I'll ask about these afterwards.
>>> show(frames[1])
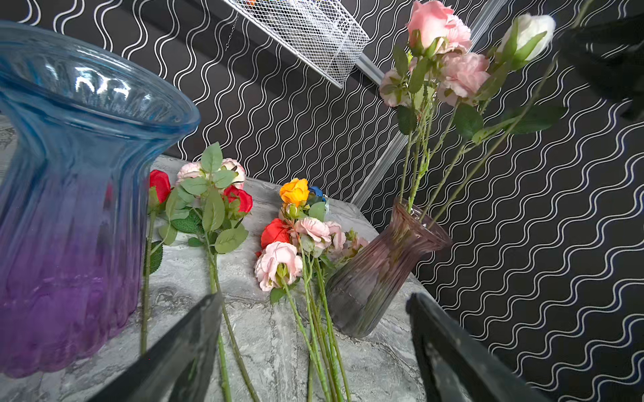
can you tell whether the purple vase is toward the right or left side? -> left
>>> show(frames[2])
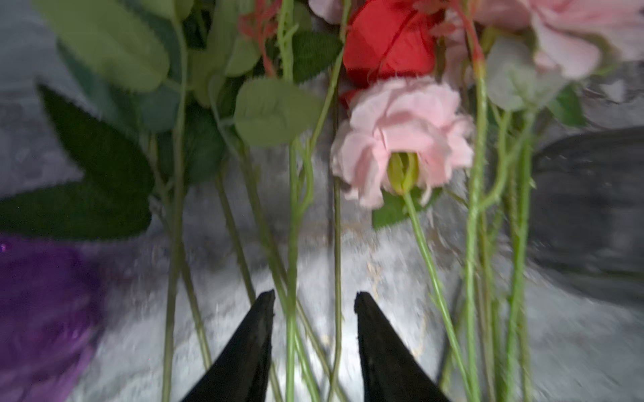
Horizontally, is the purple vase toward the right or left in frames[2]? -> left
